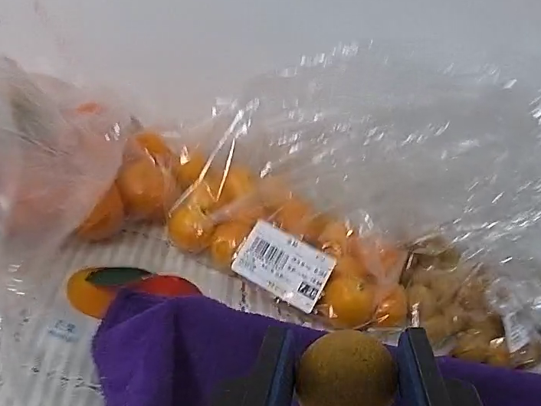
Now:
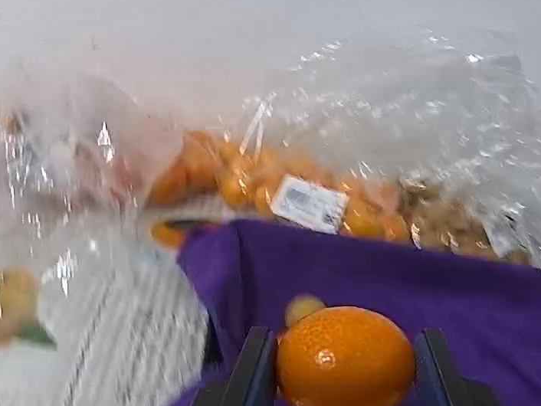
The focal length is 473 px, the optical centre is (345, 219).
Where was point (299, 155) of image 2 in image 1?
[279, 190]
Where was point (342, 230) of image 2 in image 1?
[321, 309]
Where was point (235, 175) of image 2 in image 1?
[190, 212]
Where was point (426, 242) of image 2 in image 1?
[427, 327]
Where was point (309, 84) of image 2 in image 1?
[306, 97]
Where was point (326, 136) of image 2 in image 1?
[320, 169]
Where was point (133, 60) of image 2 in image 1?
[84, 30]
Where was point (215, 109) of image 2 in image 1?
[180, 107]
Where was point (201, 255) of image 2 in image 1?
[121, 356]
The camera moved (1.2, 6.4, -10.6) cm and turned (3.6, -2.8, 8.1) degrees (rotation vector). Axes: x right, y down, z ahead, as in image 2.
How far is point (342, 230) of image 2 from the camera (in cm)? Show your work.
Same point in image 1: (321, 309)
Lens distortion: small
Corrected for the turn = (321, 309) rotated by (-3.6, 2.8, -8.1) degrees = (359, 341)
Shift in y = 341 - 230 = 111 px
Pixels from centre = 341 - 219 = 122 px
Depth = (focal length · move down - pixels from centre · move ahead) / shift = (473 · 6.4 - 122 · (-10.6)) / 111 = (3027.2 - (-1293.2)) / 111 = 4320.4 / 111 = 38.9 cm
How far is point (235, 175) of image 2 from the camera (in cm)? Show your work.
Same point in image 1: (190, 212)
Lens distortion: too large to triangulate
Depth ≈ 40.2 cm
